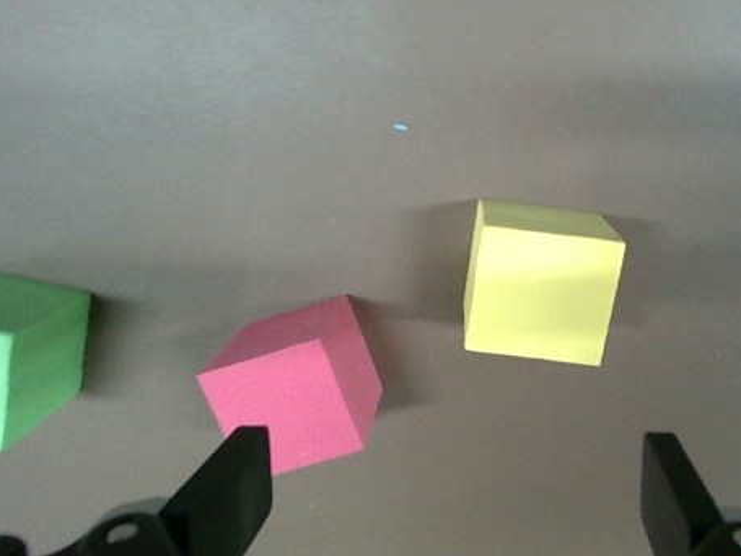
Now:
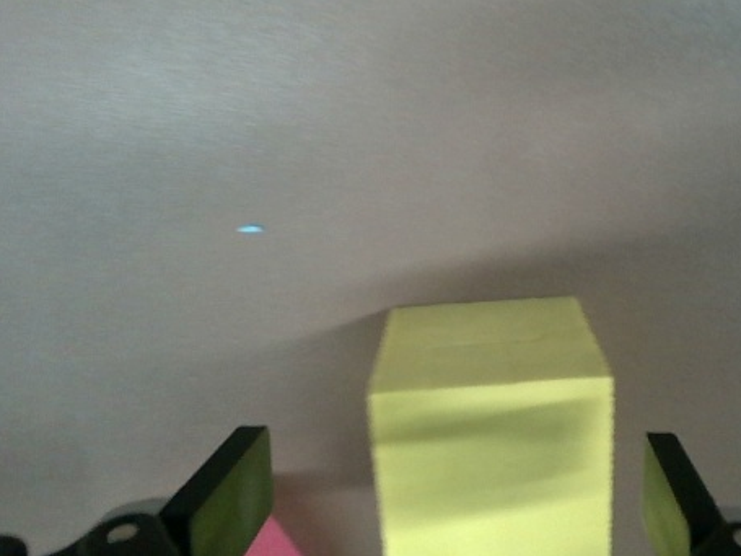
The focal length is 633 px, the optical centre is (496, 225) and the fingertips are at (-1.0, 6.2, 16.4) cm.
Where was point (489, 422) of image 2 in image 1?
[549, 256]
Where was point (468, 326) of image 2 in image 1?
[533, 212]
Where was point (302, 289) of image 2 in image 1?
[425, 174]
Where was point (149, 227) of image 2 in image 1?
[333, 114]
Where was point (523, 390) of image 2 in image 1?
[573, 241]
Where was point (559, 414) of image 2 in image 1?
[591, 260]
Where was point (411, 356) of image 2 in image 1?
[503, 215]
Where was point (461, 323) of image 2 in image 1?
[529, 211]
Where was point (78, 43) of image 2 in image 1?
out of view
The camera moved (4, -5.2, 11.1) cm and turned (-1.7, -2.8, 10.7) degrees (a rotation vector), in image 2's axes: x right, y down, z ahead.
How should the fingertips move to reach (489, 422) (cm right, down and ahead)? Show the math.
Match in image 1: (549, 256)
Lens distortion: small
Without the rotation = (549, 256) rotated by (1.7, 2.8, -10.7) degrees = (583, 224)
Shift in y = 224 − 422 = -198 px
Pixels from centre = 224 − 225 = -1 px
Depth = (focal length × move down − pixels from centre × move ahead) / shift = (633 × (-5.2) − (-1) × 11.1) / (-198) = (-3291.6 − (-11.1)) / (-198) = -3280.5 / (-198) = 16.6 cm
Right of the camera = (x − centre x) × depth / focal length = (489 − 496) × 16.6 / 633 = -0.2 cm
Down from the camera = (y − centre y) × depth / focal length = (422 − 225) × 16.6 / 633 = 5.2 cm
From the fingertips = (right, down, depth) − fingertips = (-0.2, 5.2, 16.6) − (-1.0, 6.2, 16.4) = (0.8, -1.0, 0.2) cm
Would the fingertips close on that exact spot? maybe
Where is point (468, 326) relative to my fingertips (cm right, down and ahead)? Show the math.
Match in image 1: (533, 212)
Lens distortion: small
Without the rotation = (533, 212) rotated by (1.7, 2.8, -10.7) degrees = (559, 184)
Shift in y = 184 − 326 = -142 px
Pixels from centre = 184 − 225 = -41 px
Depth = (focal length × move down − pixels from centre × move ahead) / shift = (633 × (-5.2) − (-41) × 11.1) / (-142) = (-3291.6 − (-455.1)) / (-142) = -2836.5 / (-142) = 20.0 cm
Right of the camera = (x − centre x) × depth / focal length = (468 − 496) × 20.0 / 633 = -0.9 cm
Down from the camera = (y − centre y) × depth / focal length = (326 − 225) × 20.0 / 633 = 3.2 cm
From the fingertips = (right, down, depth) − fingertips = (-0.9, 3.2, 20.0) − (-1.0, 6.2, 16.4) = (0.1, -3.0, 3.6) cm
Would the fingertips close on that exact spot? no
